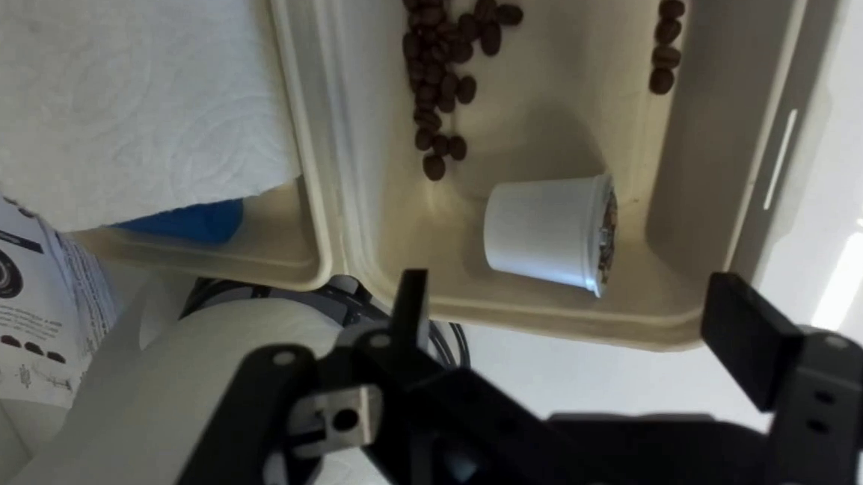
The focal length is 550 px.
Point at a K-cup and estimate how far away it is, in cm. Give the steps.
Pixel: (539, 231)
Edges: (485, 224), (614, 237)
Span in the image = sqrt((614 - 485)^2 + (237 - 224)^2) = 130 px
True span: about 5.0 cm
Depth = focal length * true span / span in the image = 550 * 5.0 / 130 = 21.2 cm
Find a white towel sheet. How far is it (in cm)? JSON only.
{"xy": [122, 91], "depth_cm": 17.3}
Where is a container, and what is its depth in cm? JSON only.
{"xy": [570, 329], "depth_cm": 22.1}
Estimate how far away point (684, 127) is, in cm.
21.3
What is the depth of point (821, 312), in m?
0.246
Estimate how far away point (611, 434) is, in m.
0.092
